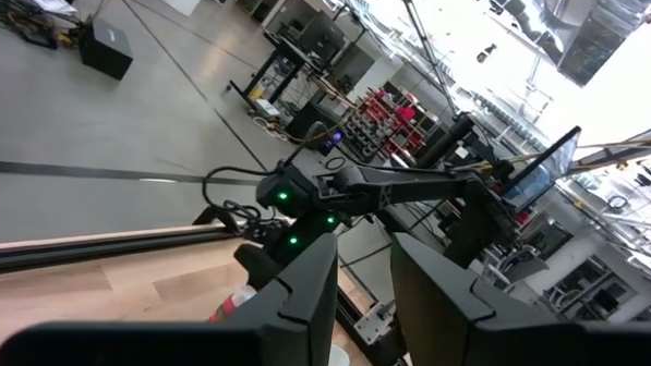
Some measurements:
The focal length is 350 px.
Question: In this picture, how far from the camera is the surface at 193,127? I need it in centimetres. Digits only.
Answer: 319.2

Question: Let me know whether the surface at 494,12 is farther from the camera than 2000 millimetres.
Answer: yes

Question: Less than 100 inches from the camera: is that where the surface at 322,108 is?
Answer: no

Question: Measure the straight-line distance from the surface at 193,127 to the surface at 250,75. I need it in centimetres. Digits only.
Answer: 238.8

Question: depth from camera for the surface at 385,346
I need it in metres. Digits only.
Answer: 0.707

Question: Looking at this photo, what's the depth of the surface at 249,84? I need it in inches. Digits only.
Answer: 200.5

